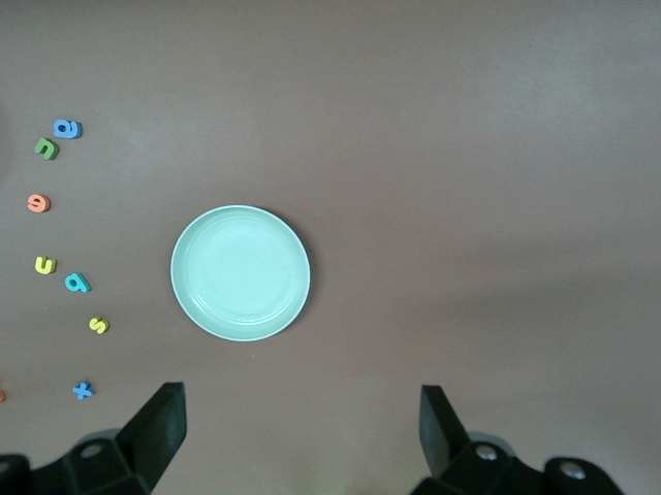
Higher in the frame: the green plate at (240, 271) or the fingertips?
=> the green plate at (240, 271)
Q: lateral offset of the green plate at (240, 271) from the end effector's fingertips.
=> left 121 mm
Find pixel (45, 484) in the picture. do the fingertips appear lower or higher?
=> higher
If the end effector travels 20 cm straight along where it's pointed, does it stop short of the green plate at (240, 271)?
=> yes
